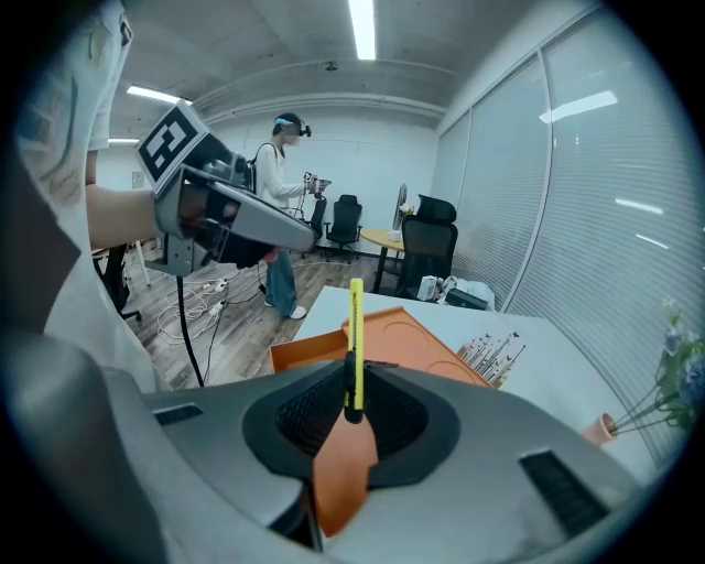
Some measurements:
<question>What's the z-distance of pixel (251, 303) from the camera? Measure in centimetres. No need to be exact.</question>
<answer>157 centimetres</answer>
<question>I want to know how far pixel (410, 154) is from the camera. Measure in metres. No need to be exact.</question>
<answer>2.43 metres</answer>
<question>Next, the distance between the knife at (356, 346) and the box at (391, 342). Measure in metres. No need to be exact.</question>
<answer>0.17 metres</answer>
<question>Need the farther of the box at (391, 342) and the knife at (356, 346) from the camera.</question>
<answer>the box</answer>
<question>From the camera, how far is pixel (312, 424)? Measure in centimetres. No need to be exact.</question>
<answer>7 centimetres</answer>
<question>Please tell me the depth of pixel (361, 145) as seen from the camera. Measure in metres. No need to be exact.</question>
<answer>2.49 metres</answer>
